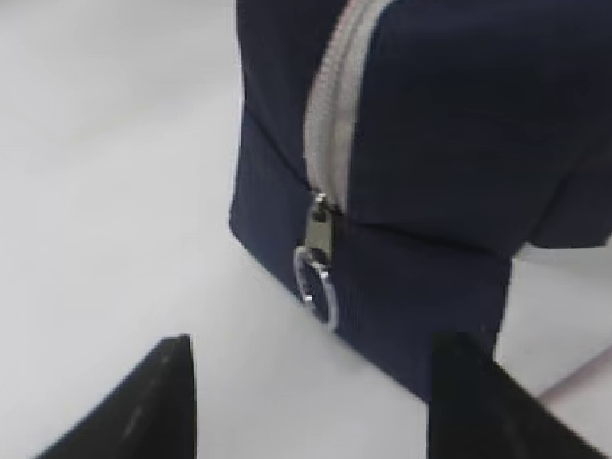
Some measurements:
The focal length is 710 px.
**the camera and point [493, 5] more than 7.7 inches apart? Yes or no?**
No

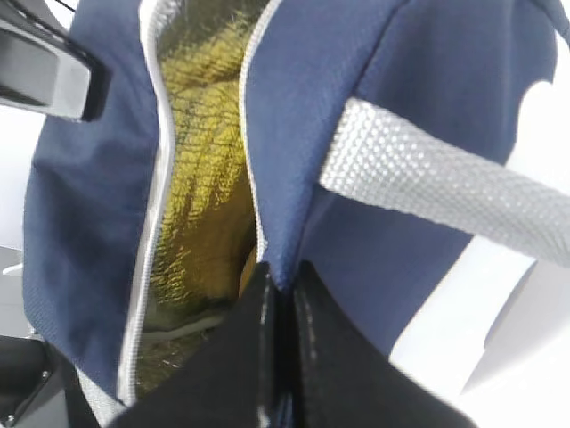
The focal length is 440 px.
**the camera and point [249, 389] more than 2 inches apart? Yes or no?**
Yes

